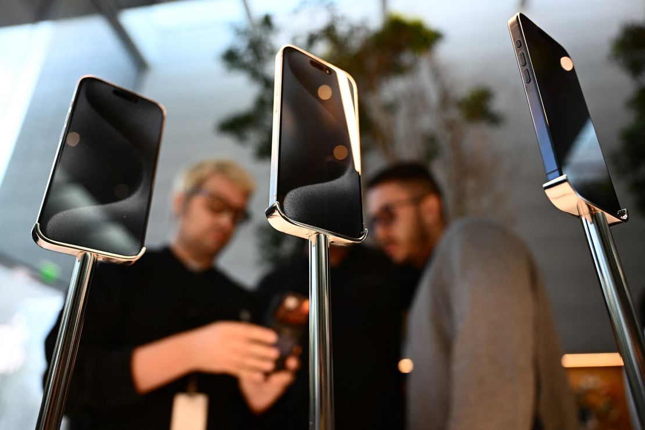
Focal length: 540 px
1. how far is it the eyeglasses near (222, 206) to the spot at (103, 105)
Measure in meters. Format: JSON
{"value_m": 0.661}
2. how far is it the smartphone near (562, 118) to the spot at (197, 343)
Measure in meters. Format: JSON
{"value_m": 0.544}
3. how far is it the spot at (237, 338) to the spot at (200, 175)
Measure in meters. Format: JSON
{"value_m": 0.525}
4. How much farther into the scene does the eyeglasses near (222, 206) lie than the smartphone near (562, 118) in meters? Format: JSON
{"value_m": 0.745}
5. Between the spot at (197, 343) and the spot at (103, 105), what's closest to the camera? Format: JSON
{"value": "spot at (103, 105)"}
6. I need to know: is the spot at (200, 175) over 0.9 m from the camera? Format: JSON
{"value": true}
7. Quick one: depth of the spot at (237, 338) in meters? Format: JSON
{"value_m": 0.705}
